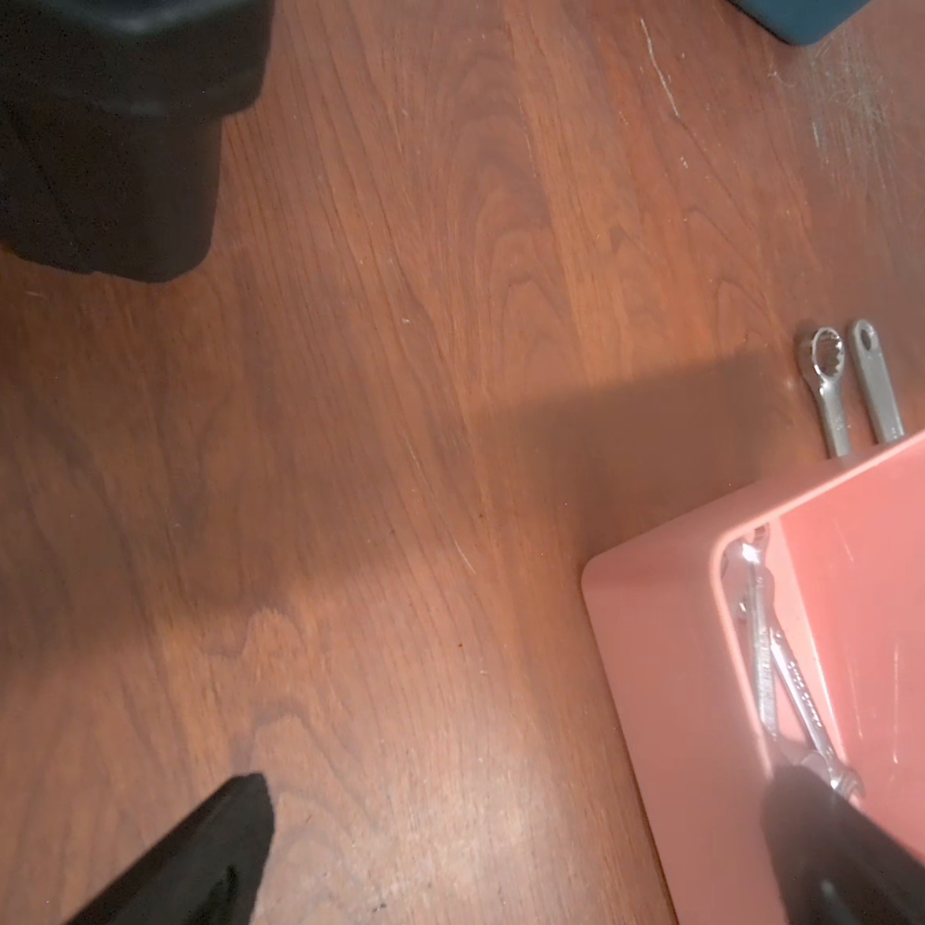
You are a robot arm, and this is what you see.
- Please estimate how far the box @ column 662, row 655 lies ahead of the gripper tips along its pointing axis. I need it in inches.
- 3.2 inches
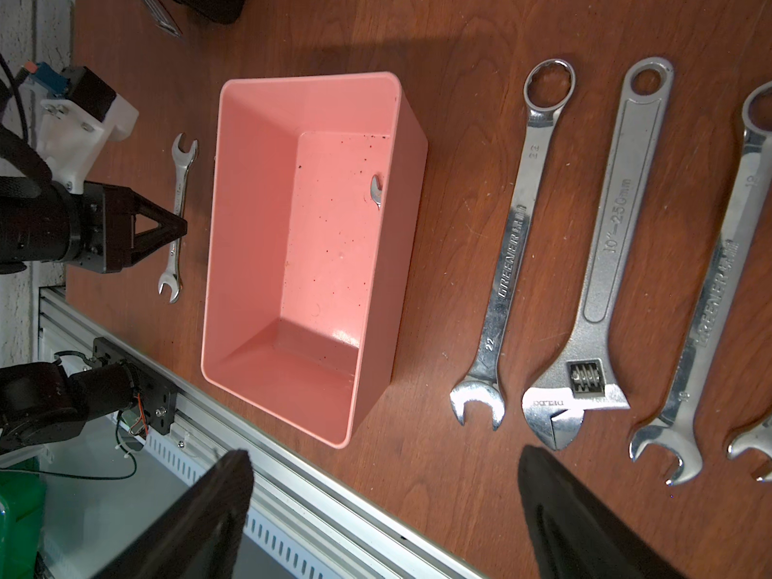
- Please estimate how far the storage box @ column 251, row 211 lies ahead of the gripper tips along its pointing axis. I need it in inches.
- 8.6 inches
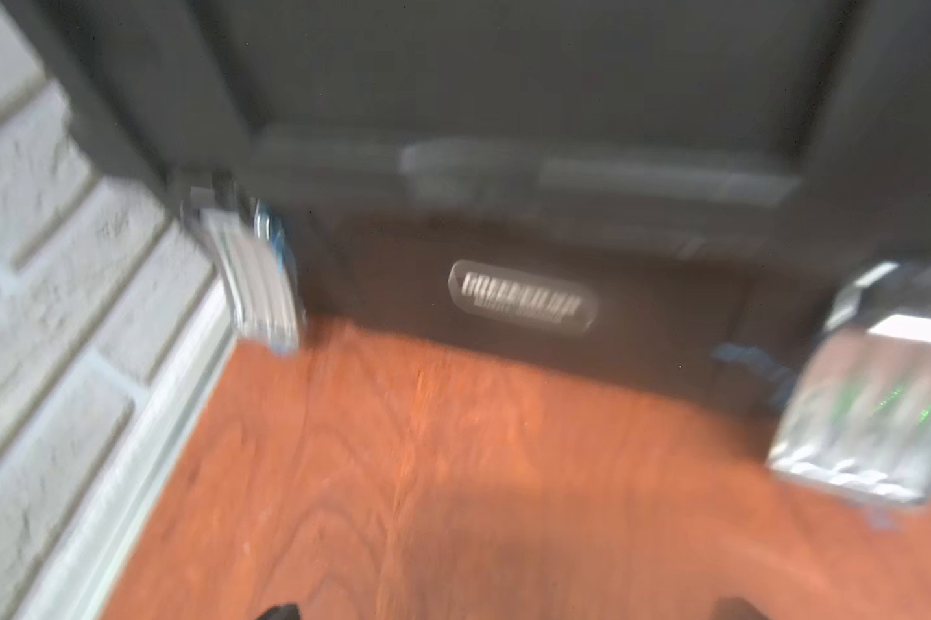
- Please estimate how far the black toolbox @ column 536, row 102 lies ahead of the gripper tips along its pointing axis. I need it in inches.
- 2.4 inches
